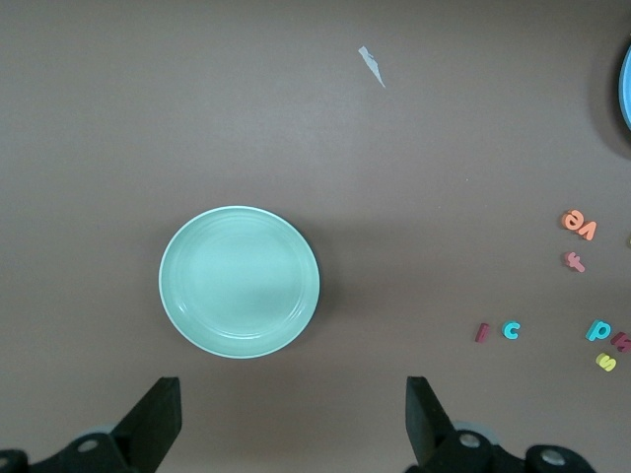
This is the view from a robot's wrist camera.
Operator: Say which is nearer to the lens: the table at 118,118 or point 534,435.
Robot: Looks like the table at 118,118.
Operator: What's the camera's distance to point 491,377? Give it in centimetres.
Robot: Maybe 55 centimetres.
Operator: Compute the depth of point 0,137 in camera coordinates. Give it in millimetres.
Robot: The camera is 451 millimetres from point 0,137.
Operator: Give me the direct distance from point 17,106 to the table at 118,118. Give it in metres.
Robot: Roughly 0.12 metres in a straight line.
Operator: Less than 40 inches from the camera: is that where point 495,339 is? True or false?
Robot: true
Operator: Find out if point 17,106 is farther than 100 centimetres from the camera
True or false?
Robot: false
